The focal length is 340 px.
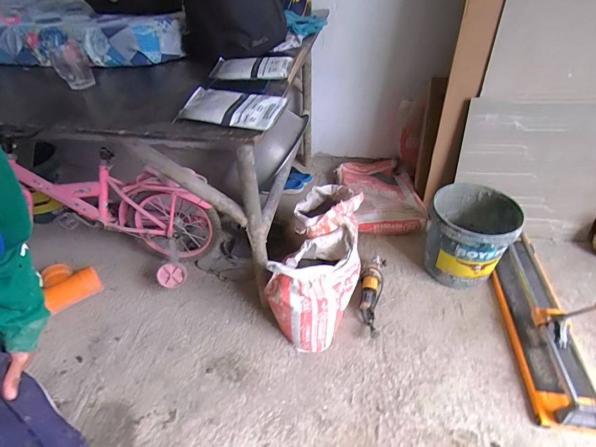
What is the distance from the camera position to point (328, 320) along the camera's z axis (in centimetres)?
117.1

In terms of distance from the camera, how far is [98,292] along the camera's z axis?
1.377 m

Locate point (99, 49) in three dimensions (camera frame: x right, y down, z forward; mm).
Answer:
(-583, -510, 996)

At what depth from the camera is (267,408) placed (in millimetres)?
1071

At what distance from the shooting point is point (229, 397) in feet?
3.587

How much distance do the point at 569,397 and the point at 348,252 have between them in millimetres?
806

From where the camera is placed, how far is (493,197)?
1.405 meters

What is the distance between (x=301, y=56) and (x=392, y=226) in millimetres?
875

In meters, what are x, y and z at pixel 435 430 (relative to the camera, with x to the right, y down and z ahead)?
(0.412, 0.622, 1.018)

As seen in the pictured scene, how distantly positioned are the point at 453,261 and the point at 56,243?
1623 mm

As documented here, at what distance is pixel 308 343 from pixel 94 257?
99.6 cm

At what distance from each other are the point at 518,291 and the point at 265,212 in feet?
3.465

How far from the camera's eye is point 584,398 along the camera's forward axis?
1.024 meters

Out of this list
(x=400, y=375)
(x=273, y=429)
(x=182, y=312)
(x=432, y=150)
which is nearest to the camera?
(x=273, y=429)

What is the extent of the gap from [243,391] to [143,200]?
809mm

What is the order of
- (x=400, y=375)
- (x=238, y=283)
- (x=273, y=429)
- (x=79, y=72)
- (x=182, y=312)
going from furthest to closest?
1. (x=238, y=283)
2. (x=182, y=312)
3. (x=400, y=375)
4. (x=273, y=429)
5. (x=79, y=72)

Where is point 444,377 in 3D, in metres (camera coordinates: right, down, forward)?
(0.489, 0.513, 1.130)

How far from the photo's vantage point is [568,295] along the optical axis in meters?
1.421

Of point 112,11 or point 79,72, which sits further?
point 112,11

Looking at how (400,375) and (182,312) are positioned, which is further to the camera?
(182,312)

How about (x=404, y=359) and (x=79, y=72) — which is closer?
(x=79, y=72)

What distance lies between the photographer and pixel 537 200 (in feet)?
5.376

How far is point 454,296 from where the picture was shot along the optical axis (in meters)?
1.387
